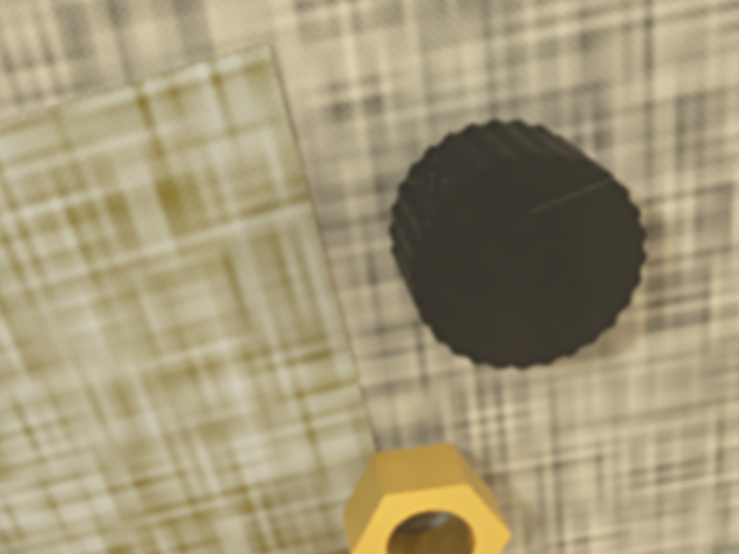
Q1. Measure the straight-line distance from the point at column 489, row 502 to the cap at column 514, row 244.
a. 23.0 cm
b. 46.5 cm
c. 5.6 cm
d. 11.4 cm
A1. c

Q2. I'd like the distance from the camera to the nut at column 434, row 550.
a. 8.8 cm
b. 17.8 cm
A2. b

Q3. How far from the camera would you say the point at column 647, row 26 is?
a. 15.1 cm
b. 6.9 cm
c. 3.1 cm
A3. a

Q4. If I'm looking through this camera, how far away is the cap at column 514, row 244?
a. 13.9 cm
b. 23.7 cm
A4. a

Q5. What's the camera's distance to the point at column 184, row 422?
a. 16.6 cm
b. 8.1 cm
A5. a

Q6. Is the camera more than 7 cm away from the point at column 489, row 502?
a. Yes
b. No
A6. a

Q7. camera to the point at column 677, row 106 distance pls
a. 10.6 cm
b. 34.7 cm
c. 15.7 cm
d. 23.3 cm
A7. c

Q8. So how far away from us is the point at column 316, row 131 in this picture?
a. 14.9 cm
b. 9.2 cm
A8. a

